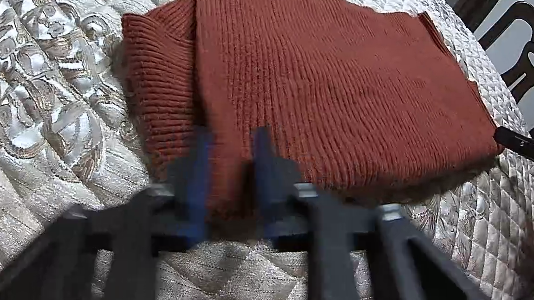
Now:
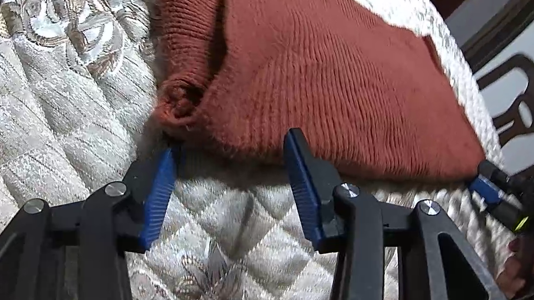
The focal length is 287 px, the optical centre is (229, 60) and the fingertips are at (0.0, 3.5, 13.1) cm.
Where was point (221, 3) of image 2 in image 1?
[195, 60]
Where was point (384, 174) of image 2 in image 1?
[408, 178]
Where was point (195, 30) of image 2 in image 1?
[172, 104]
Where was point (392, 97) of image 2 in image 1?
[395, 96]
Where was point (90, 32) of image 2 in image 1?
[66, 131]
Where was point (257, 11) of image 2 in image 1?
[238, 51]
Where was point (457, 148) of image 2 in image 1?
[473, 127]
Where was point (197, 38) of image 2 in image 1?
[176, 114]
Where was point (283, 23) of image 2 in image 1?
[266, 53]
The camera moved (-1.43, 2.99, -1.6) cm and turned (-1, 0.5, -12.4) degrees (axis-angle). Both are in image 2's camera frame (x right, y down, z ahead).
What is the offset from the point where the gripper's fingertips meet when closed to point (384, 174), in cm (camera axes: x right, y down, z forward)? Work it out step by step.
In image 1: (408, 178)
Lens distortion: too large to triangulate
Depth: about 15.8 cm
Right of the camera: about 10.2 cm
Down from the camera: about 7.6 cm
Offset = (right, down, depth) - fingertips = (10.2, 7.6, 15.8) - (0.0, 3.5, 13.1) = (10.2, 4.1, 2.7) cm
Between the fingers? no
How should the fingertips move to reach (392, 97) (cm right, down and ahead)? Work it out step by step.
In image 1: (395, 96)
Lens distortion: too large to triangulate
Depth: about 19.1 cm
Right of the camera: about 12.4 cm
Down from the camera: about 2.8 cm
Offset = (right, down, depth) - fingertips = (12.4, 2.8, 19.1) - (0.0, 3.5, 13.1) = (12.4, -0.7, 6.0) cm
Between the fingers? no
